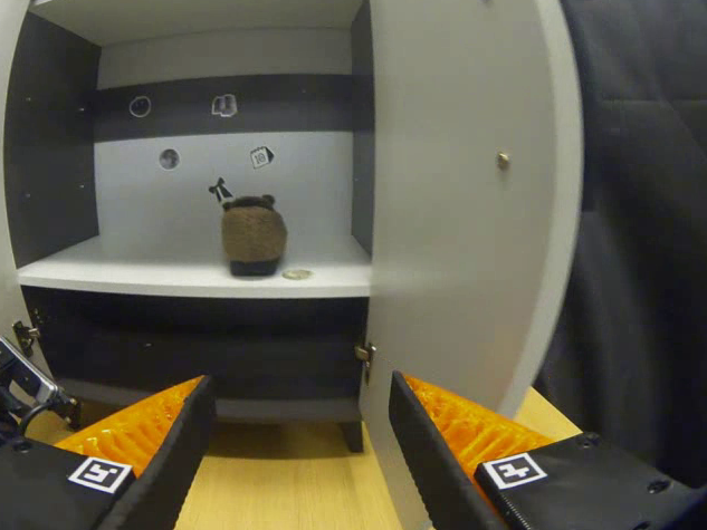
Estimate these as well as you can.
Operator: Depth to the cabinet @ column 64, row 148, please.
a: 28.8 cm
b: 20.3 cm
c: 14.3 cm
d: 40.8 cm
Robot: d
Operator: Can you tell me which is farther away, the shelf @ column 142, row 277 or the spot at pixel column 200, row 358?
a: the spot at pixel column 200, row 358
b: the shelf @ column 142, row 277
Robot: a
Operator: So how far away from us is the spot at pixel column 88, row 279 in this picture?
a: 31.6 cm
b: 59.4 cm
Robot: a
